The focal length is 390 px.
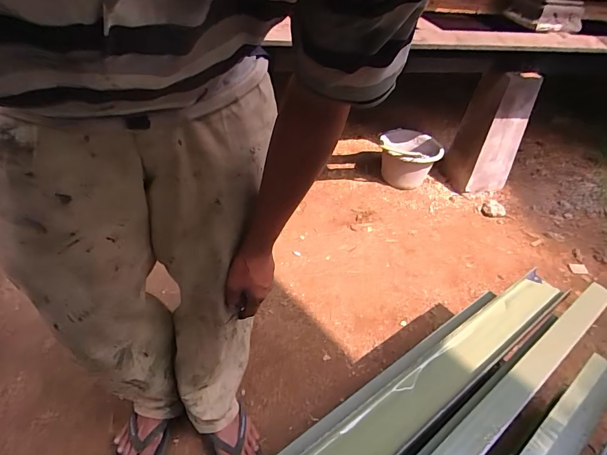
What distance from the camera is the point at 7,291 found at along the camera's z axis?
46.50 inches

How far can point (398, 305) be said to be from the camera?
130.2cm

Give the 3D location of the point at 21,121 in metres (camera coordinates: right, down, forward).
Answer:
(-0.317, -0.119, 0.435)

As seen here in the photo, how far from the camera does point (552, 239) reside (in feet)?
5.443

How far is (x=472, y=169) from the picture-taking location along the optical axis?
1.763m

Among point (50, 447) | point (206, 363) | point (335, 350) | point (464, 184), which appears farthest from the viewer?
point (464, 184)

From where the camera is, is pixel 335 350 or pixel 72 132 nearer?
pixel 72 132

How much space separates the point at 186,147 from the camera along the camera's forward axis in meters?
0.500

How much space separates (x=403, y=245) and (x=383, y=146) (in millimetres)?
504

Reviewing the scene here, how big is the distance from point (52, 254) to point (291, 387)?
722 millimetres

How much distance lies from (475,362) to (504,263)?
84.9cm

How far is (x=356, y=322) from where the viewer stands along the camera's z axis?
1234 mm

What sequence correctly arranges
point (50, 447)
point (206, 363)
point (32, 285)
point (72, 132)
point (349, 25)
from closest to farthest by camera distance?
point (349, 25) < point (72, 132) < point (32, 285) < point (206, 363) < point (50, 447)

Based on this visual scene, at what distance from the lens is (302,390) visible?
1.030 metres

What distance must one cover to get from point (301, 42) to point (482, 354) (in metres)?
0.766

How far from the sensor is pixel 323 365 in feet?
3.595

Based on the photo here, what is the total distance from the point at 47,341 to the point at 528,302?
127.8cm

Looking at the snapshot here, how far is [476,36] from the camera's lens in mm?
1299

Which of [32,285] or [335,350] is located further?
[335,350]

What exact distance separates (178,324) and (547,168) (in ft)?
7.207

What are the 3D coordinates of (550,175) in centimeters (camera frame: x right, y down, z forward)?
(133.4, -28.0, 208.8)

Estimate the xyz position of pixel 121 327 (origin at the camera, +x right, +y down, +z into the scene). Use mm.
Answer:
(-290, 159, 616)

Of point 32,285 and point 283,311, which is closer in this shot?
point 32,285
